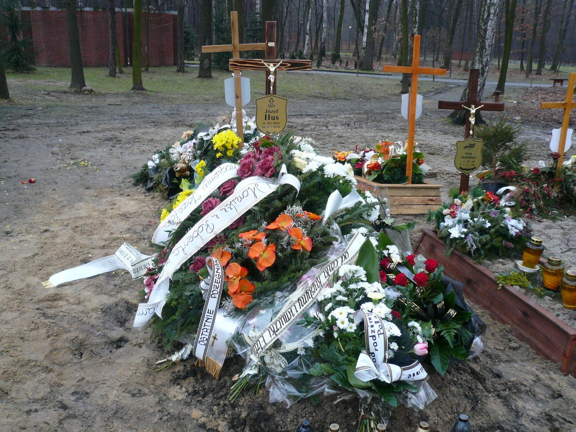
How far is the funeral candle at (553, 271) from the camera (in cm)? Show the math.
Endpoints: (556, 256), (548, 289)
Physical span ≈ 18.6 cm
Span in pixels = √((556 − 548)² + (289 − 256)²) = 34 px
Focal length ≈ 520 px
Depth = focal length × physical span ÷ span in pixels = 520 × 18.6 ÷ 34 = 284.5 cm
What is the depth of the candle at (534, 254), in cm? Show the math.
Endpoints: (538, 237), (526, 267)
Physical span ≈ 19.6 cm
Span in pixels = √((538 − 526)² + (267 − 237)²) = 32 px
Depth = focal length × physical span ÷ span in pixels = 520 × 19.6 ÷ 32 = 318.5 cm
